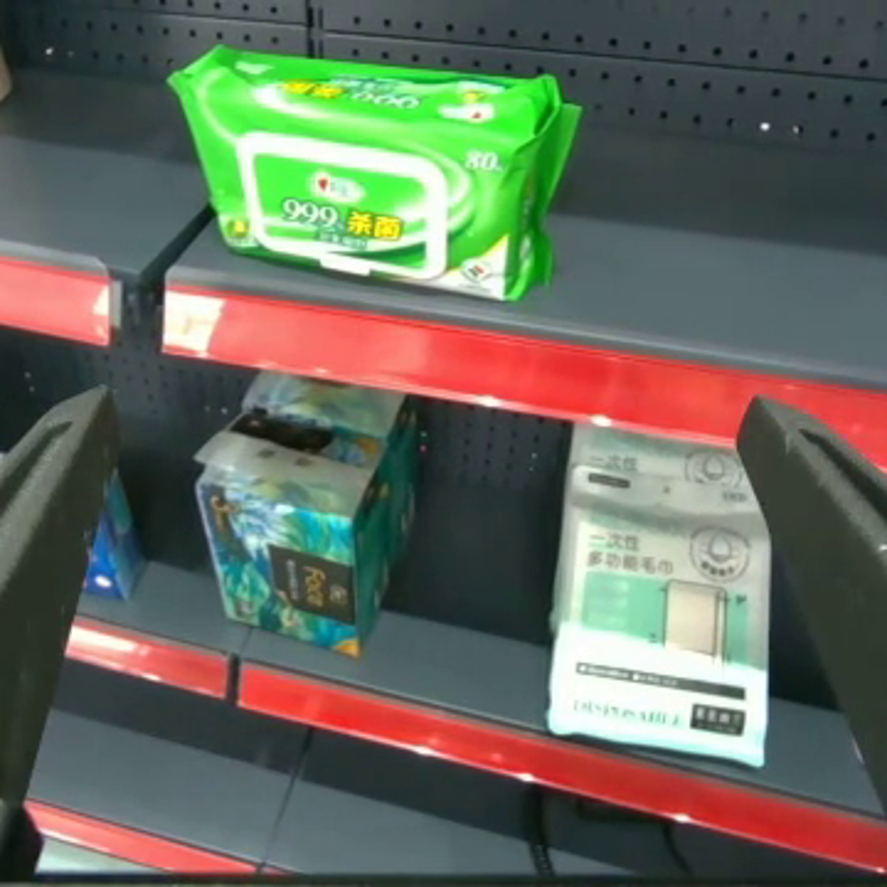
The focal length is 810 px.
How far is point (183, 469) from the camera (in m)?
0.817
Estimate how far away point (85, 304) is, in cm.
45.0
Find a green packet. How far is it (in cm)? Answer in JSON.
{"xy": [383, 168], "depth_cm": 38.9}
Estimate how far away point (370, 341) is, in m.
0.430
